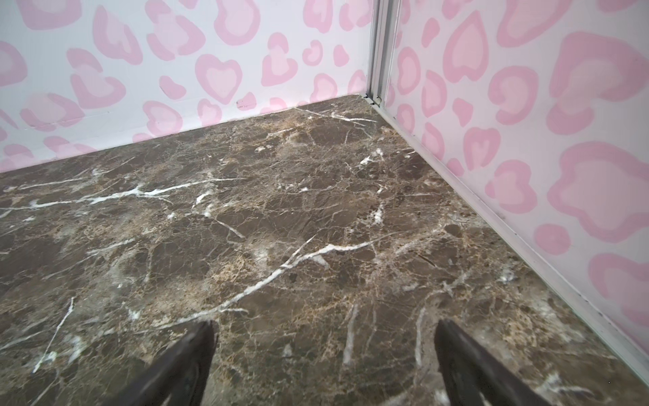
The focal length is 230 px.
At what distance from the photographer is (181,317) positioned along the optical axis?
0.196 meters

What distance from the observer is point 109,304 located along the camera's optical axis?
0.206 metres

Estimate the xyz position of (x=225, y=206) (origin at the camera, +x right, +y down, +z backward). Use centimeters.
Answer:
(-11.8, 0.3, -27.5)

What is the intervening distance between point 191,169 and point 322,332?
0.893 ft

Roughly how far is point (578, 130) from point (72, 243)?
0.531 meters

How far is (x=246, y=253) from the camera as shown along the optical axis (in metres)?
0.232

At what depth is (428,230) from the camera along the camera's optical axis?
0.789 ft

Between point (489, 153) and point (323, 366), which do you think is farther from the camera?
point (489, 153)

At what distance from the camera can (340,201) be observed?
0.891ft

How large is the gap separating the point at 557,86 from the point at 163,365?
0.351m

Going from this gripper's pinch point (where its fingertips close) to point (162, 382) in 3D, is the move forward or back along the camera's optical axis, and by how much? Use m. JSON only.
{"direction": "back", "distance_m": 0.025}

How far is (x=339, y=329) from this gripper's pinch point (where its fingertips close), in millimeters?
102

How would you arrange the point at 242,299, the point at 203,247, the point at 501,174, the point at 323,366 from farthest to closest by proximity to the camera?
the point at 501,174, the point at 203,247, the point at 242,299, the point at 323,366

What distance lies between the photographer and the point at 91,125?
1.218 ft

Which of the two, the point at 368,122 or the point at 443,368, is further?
the point at 368,122

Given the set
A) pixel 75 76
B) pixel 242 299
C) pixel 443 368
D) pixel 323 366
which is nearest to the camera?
pixel 443 368

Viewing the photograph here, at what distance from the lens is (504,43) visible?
253 millimetres

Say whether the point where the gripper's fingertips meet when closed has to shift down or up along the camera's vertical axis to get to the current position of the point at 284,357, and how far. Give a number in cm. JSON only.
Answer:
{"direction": "down", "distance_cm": 5.9}

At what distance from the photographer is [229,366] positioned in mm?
171

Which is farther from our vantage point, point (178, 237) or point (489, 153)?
point (489, 153)

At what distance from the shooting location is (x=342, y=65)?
0.439 metres

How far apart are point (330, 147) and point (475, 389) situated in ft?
0.990

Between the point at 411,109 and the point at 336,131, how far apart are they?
0.532 feet

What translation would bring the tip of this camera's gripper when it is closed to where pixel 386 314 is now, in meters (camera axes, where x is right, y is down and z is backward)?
(0.055, 0.036, -0.096)

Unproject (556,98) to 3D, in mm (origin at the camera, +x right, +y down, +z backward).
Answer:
(229, -97, -223)

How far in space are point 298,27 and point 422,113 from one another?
0.250 meters

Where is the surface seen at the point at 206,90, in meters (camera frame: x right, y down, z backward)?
(-0.203, -0.184, -0.395)
